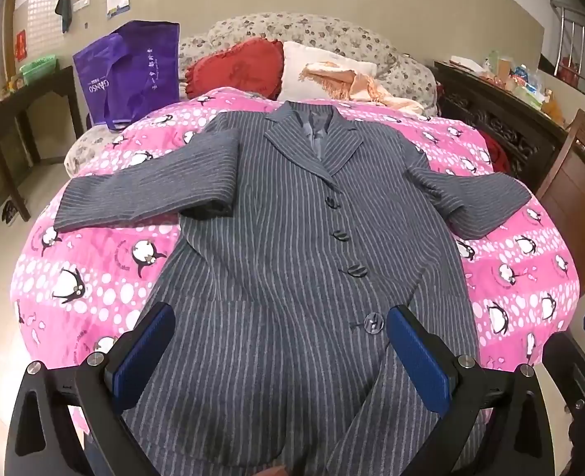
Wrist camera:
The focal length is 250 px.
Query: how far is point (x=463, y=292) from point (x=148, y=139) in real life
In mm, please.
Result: The distance is about 607 millimeters.
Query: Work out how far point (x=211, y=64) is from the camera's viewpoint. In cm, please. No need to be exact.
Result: It's about 81 centimeters away.
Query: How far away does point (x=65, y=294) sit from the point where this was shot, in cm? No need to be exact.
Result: Roughly 21 centimeters.
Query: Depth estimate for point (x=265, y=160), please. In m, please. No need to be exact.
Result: I'd say 0.43 meters.
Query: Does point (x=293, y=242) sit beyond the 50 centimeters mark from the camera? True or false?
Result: False.
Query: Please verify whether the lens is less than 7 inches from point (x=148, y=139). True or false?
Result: False.
